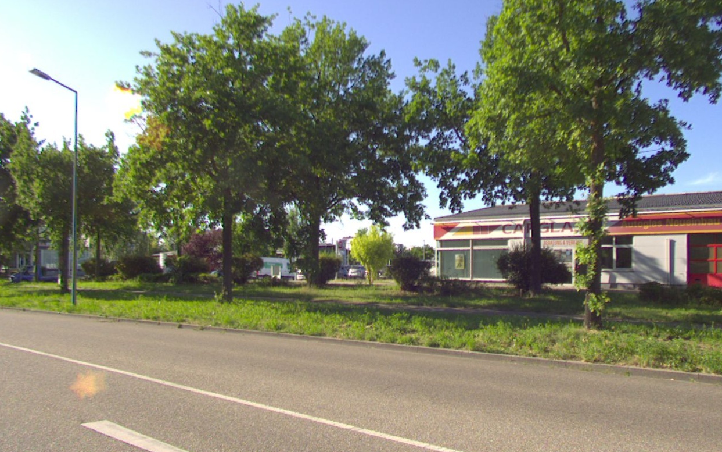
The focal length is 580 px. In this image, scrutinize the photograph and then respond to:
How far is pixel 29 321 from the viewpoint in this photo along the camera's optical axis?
18.8 meters

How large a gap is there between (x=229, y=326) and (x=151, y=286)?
87.9 feet

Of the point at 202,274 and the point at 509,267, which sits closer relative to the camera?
the point at 509,267

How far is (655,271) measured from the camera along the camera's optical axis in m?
28.8

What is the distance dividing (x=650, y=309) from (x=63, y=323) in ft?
59.6

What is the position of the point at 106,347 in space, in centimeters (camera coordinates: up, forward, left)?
(-243, 1194, 526)

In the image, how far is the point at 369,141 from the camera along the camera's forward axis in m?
25.9

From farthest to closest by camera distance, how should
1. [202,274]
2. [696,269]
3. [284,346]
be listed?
[202,274], [696,269], [284,346]

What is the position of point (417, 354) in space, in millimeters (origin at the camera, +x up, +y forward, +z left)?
(-2463, 11291, -1128)

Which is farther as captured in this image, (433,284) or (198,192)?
(433,284)

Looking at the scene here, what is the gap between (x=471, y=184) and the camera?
24.4m

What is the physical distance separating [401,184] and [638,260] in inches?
507

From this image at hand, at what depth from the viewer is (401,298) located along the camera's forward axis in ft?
80.0

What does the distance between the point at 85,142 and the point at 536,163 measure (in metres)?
21.2

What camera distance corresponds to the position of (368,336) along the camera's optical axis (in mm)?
12670

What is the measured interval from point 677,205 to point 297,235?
20348 millimetres

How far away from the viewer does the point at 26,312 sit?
73.3 ft

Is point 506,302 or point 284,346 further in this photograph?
point 506,302

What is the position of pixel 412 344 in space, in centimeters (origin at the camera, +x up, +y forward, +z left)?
(-239, 1187, -106)

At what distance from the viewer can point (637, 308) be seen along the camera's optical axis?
18235 millimetres

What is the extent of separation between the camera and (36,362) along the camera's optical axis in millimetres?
9736

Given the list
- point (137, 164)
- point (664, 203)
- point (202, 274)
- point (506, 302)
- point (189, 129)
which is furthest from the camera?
point (202, 274)

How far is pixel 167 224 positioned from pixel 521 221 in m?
20.8
